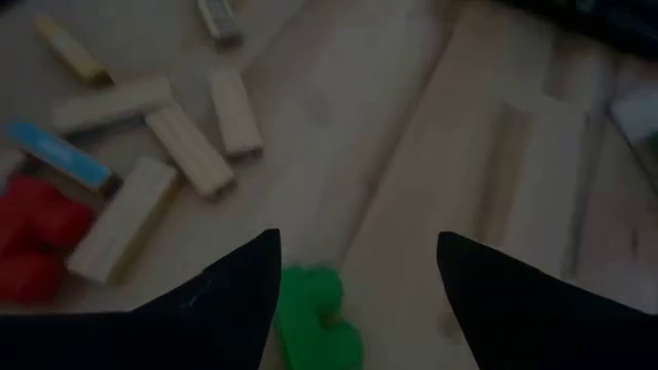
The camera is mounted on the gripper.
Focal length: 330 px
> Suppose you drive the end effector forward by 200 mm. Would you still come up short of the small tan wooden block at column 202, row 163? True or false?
false
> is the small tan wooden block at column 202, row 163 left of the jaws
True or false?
true
